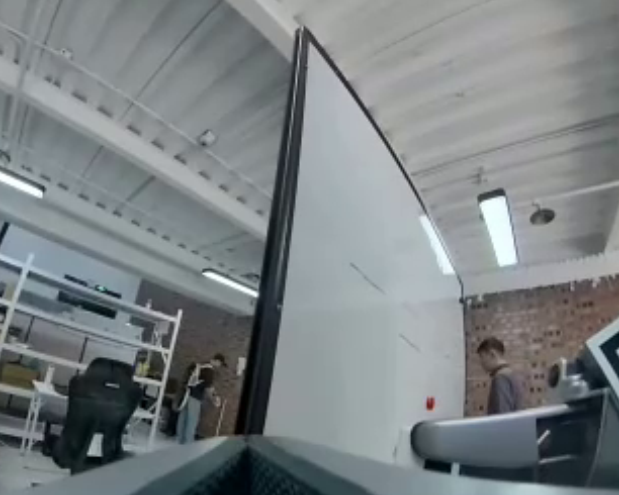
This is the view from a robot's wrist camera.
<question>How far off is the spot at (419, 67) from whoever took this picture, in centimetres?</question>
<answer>187.8 centimetres</answer>
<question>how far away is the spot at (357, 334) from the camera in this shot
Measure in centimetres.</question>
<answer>38.5 centimetres</answer>
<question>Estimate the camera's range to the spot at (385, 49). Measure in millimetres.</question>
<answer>1787 millimetres</answer>
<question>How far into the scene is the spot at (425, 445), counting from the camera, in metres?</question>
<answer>0.189 metres</answer>
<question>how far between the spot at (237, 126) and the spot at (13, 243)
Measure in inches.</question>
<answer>197.4 inches</answer>
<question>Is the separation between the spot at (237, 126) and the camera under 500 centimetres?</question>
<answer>Yep</answer>
